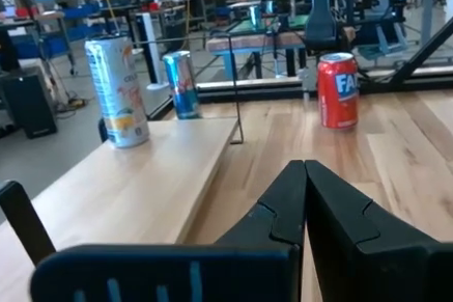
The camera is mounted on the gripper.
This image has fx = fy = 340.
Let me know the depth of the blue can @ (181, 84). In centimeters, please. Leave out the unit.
67.0

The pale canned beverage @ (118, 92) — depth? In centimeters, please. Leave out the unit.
45.4

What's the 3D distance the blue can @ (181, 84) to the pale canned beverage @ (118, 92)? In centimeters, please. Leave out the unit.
21.9

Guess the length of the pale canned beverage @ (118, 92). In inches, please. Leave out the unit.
6.0

